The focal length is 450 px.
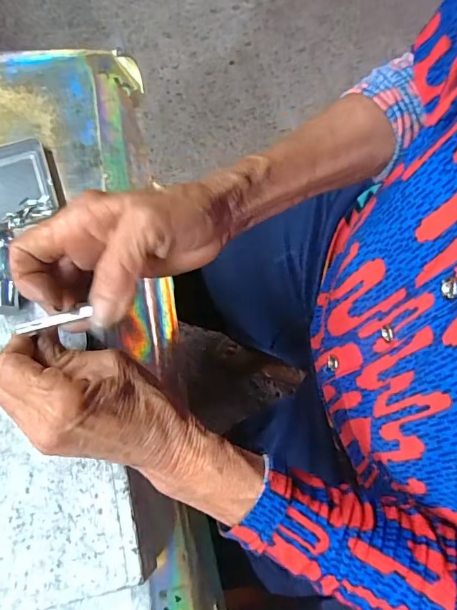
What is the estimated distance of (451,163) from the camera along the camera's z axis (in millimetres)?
232

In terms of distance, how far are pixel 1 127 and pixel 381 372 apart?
1.454 feet

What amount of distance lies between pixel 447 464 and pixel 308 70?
4.066 ft

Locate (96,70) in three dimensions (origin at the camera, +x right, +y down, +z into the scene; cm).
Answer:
(-15.2, -26.8, 49.5)

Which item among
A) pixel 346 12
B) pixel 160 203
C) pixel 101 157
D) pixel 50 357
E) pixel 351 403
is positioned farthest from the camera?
pixel 346 12

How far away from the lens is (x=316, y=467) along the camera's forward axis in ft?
1.284

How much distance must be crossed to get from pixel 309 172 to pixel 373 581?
23.1 cm

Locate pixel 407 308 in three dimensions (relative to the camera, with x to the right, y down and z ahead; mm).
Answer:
(103, 2, 268)

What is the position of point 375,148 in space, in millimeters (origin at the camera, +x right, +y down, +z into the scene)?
(98, -106, 308)

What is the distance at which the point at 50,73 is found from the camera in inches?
19.20

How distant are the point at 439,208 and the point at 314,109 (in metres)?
1.070

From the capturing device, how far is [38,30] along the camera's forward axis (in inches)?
52.20

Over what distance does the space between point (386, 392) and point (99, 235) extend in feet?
0.643

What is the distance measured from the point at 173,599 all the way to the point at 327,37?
1.406 m

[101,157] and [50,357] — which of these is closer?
[50,357]

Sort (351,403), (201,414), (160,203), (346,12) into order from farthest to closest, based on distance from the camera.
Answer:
(346,12) > (201,414) > (351,403) > (160,203)

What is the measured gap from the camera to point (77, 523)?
0.850ft

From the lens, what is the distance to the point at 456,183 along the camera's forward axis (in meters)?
0.232

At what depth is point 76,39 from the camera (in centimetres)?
131.5

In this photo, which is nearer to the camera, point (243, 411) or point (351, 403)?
point (351, 403)

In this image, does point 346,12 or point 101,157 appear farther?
point 346,12

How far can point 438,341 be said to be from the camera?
0.237 meters

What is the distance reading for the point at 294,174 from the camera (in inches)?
10.82
